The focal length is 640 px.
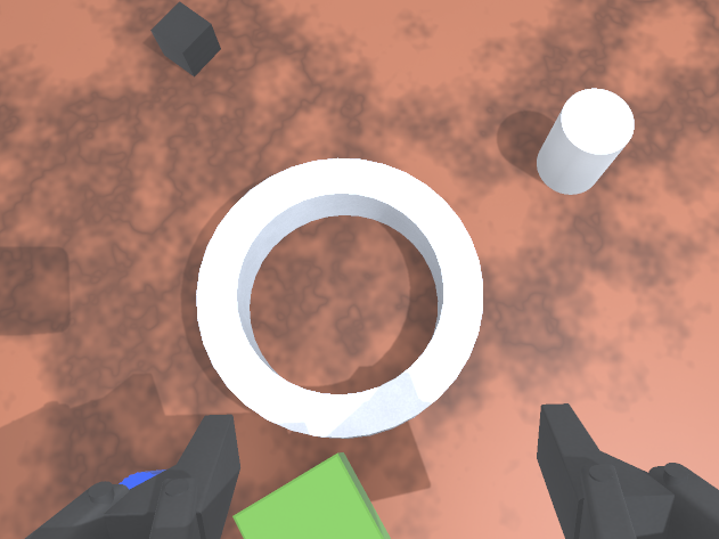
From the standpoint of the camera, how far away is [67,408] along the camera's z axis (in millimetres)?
253

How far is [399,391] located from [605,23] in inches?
7.72

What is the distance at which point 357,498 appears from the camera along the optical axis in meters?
0.205

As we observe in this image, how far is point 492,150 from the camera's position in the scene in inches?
10.89

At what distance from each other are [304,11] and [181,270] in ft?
0.432

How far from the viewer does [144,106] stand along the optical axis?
287 mm

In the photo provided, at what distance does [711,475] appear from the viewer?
0.783 feet

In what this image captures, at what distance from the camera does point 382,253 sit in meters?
0.266

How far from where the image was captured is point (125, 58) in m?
0.294

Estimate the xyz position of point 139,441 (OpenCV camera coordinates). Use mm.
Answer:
(-83, 65, 249)

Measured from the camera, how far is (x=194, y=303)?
0.263 metres

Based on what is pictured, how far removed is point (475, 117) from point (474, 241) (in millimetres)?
57

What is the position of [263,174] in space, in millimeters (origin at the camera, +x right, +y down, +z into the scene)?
(-41, -40, 277)

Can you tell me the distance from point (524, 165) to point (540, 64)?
0.051m
